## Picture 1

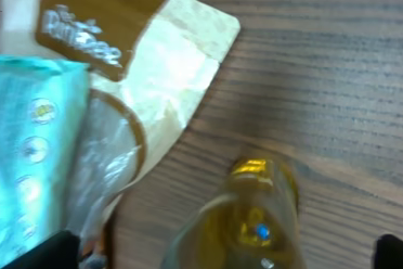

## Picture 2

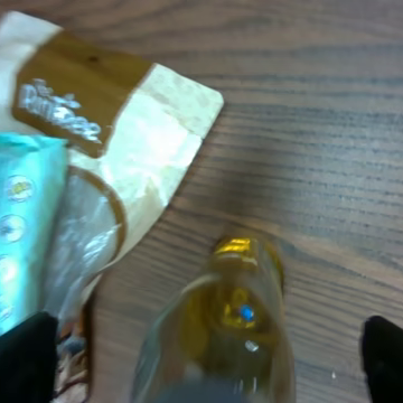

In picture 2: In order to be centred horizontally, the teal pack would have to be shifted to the right.
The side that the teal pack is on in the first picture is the left.
